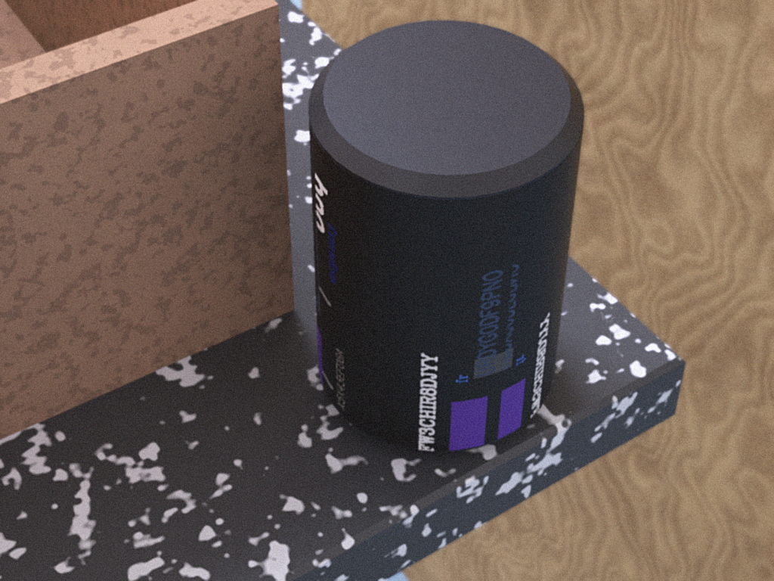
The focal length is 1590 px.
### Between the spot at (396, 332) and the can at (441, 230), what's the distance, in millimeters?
42

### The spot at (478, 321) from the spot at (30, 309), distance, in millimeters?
128

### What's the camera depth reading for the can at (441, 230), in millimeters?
408

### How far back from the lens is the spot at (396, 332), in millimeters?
438

